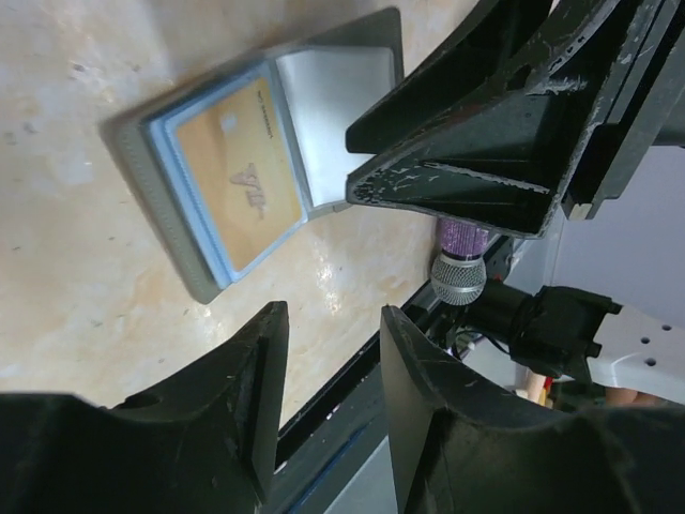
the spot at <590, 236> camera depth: 74 cm.
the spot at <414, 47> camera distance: 31 cm.
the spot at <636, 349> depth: 40 cm.
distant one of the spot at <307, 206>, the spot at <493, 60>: The spot at <307, 206>.
